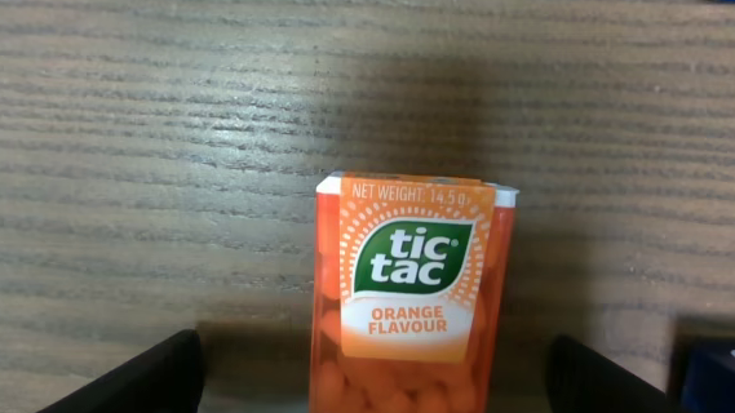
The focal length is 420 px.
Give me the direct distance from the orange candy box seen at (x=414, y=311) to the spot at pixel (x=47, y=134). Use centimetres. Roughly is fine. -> 9
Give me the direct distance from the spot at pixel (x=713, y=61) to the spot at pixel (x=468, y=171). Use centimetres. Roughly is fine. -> 6
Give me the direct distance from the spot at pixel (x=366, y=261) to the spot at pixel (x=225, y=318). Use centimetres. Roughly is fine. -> 4
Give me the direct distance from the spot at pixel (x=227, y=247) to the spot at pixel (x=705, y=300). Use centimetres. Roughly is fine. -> 11
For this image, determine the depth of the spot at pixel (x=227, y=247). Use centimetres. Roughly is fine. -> 9
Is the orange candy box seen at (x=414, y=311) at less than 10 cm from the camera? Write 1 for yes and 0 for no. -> 1
